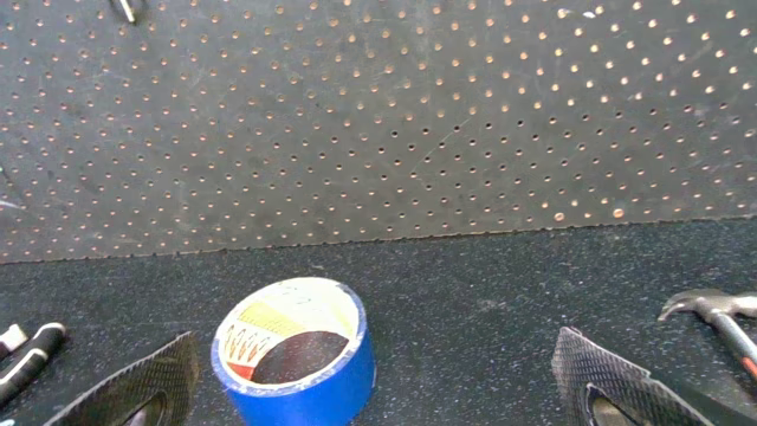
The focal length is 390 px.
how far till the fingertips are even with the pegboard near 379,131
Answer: About 9.6 inches.
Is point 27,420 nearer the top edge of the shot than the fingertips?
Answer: No.
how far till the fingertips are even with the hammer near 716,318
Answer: About 4.6 inches.
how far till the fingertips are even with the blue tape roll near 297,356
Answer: About 4.6 inches.
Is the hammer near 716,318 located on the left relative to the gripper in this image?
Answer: no
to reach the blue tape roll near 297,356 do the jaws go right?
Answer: no
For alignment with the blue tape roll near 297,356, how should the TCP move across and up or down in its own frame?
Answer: Left 2.3 inches, down 5.6 inches.
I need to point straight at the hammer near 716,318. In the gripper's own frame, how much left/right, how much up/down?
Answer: Right 8.5 inches, down 4.0 inches.
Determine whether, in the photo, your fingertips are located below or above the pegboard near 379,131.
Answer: Below.
